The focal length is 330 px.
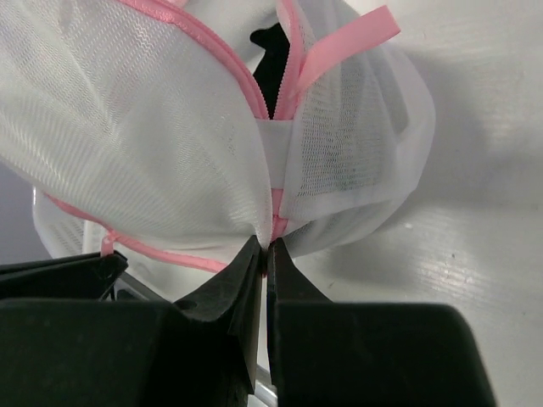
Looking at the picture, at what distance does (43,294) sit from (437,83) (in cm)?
28.2

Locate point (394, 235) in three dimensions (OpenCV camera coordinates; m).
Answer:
(0.084, 0.024, 0.238)

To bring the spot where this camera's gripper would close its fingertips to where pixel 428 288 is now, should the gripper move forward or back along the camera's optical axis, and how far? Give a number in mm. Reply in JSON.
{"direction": "forward", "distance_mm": 74}

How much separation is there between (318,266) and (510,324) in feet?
0.454

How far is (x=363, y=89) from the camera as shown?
0.448ft

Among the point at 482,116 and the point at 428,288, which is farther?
the point at 428,288

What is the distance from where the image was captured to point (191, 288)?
0.420 metres

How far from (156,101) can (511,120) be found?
19.1cm

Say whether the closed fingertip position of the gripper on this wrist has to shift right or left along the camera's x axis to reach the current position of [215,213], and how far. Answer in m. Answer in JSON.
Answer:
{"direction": "left", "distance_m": 0.022}

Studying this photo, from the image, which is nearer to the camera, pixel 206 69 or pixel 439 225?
pixel 206 69

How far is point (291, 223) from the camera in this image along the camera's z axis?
13.8 cm

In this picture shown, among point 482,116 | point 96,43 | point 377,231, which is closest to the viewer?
point 96,43

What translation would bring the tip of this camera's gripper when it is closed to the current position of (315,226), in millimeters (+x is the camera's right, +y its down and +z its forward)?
(22, -7, 3)

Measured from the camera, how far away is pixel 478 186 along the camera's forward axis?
0.662 feet

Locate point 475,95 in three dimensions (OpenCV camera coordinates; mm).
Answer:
(120, -65, 201)

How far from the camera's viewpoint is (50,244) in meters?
0.484

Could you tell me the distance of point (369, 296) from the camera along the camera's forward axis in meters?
0.253

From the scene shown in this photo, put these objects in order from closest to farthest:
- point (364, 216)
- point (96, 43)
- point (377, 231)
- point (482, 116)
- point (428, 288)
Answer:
point (96, 43), point (364, 216), point (482, 116), point (428, 288), point (377, 231)

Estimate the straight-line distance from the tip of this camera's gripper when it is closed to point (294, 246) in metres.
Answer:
0.016

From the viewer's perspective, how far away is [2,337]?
3.2cm

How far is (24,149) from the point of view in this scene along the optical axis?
141mm

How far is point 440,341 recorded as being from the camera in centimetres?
3.1

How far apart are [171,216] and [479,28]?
0.685 ft

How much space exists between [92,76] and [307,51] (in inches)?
3.05

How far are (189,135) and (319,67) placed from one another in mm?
54

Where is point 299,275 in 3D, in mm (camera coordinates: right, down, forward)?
(6, 22, 97)

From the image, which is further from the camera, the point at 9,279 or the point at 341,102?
the point at 9,279
